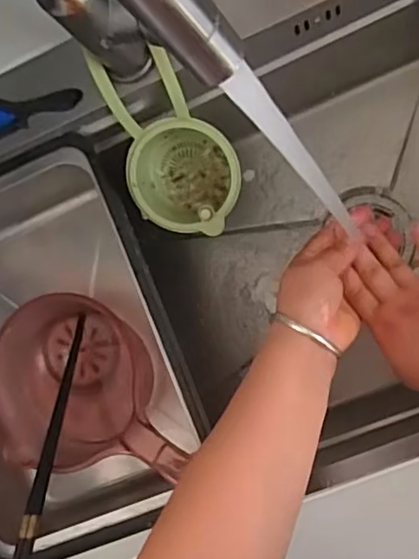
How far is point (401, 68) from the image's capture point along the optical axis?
0.65 metres

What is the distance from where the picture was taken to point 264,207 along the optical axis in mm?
696

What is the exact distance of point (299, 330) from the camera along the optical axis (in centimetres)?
44.3

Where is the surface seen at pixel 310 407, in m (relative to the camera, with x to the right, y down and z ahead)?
(0.074, 0.093, 0.411)

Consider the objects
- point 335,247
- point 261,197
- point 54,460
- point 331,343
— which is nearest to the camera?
point 331,343

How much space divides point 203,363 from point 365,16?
1.338 ft

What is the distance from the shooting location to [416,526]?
1.586 feet

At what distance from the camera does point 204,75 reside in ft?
0.74

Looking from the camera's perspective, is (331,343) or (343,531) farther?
(343,531)

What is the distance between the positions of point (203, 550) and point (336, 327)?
19.3cm

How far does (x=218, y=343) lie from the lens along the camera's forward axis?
701 millimetres

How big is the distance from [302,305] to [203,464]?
0.14m

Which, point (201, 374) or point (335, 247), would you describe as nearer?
point (335, 247)

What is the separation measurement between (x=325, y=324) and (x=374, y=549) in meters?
0.22

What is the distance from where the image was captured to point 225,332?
70.0 centimetres

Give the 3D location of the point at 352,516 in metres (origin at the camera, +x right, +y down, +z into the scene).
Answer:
(0.131, 0.216, 0.503)

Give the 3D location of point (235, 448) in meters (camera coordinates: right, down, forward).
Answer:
(0.019, 0.116, 0.392)

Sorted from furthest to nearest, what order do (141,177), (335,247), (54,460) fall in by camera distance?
(141,177) > (54,460) > (335,247)

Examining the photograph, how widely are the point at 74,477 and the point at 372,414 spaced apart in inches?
13.40

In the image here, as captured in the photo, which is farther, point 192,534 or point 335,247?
point 335,247

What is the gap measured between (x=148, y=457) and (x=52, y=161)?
279mm

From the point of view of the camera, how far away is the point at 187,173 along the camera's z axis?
629 mm

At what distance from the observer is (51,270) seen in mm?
741
